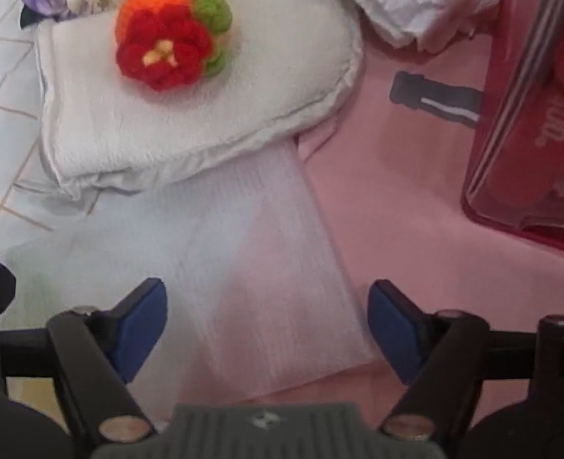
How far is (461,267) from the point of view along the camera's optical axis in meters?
0.17

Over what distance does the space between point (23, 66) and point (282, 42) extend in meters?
0.16

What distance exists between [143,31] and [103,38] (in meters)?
0.06

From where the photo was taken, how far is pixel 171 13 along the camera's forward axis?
159 millimetres

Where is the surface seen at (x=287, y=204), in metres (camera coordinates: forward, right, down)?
(0.189, 0.002, -0.010)

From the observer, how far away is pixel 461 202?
0.18 meters

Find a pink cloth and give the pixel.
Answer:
[405,191]

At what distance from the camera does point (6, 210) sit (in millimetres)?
204

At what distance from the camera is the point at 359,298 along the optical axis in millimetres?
173

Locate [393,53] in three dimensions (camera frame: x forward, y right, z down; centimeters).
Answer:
(21.2, 5.3, -8.1)

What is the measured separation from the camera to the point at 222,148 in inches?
7.15

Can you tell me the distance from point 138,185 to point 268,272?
2.43 inches

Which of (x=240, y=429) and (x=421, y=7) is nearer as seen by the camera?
(x=240, y=429)

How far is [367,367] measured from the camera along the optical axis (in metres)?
0.16

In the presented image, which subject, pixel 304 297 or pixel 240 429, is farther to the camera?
pixel 304 297

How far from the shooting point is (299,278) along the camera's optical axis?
0.584ft

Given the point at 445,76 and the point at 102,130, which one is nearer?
the point at 102,130

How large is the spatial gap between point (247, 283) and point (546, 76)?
0.403 feet

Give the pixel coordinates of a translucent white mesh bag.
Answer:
(270, 288)

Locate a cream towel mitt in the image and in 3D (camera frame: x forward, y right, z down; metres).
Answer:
[223, 112], at (0.185, -0.023, -0.045)

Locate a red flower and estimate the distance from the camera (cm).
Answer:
(172,37), 16.2 cm
